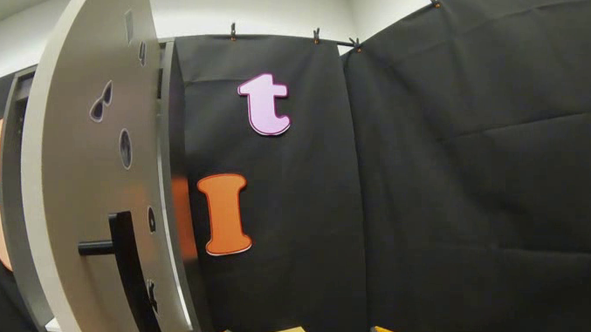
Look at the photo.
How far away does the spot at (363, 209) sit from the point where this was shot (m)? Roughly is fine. 1.22 meters or so.
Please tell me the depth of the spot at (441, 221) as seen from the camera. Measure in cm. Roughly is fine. 83 centimeters, roughly.
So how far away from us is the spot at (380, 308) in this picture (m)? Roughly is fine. 1.04 meters.
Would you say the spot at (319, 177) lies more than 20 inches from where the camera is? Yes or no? yes
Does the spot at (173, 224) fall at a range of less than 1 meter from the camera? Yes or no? yes
